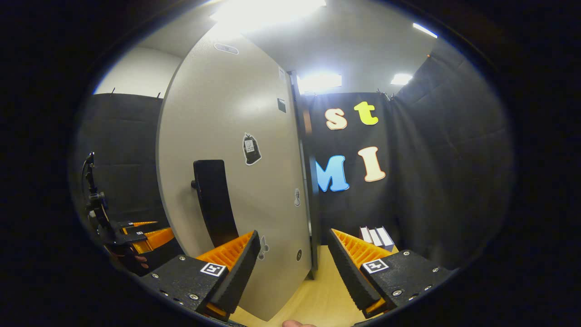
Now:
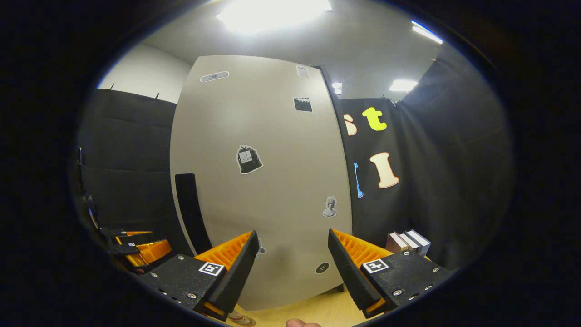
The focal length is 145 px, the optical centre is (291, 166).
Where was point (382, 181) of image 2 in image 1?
[369, 175]
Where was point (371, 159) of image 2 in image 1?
[359, 152]
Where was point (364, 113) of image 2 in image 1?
[356, 107]
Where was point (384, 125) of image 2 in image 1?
[375, 120]
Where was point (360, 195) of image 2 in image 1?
[344, 188]
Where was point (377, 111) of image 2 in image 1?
[370, 106]
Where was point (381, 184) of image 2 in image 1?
[367, 178]
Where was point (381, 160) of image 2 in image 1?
[369, 154]
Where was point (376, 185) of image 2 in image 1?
[363, 178]
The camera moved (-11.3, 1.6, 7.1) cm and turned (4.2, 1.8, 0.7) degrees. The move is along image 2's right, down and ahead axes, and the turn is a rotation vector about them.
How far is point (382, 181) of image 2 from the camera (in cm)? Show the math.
In image 1: (369, 175)
Lens distortion: too large to triangulate
Estimated depth ~ 84.4 cm
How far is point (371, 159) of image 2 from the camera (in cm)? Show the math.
In image 1: (359, 152)
Lens distortion: too large to triangulate
Estimated depth ~ 93.8 cm
